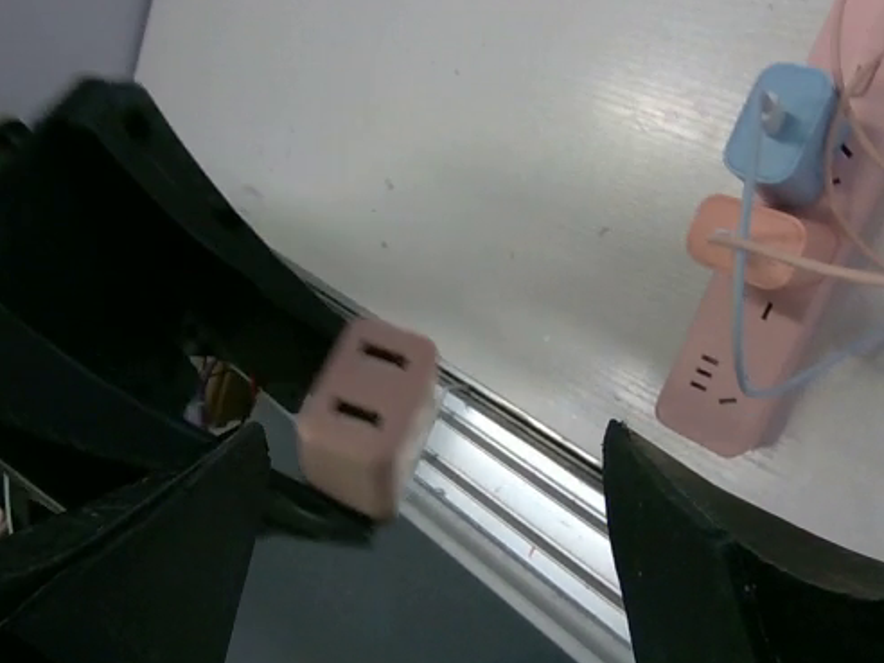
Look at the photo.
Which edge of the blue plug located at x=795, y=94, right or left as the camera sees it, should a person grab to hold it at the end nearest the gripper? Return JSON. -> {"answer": "left"}
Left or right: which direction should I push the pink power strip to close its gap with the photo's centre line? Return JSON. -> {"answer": "left"}
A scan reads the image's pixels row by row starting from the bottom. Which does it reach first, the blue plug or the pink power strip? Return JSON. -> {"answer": "the pink power strip"}
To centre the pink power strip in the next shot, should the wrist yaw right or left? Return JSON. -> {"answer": "right"}
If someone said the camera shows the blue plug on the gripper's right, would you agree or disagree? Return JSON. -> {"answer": "agree"}
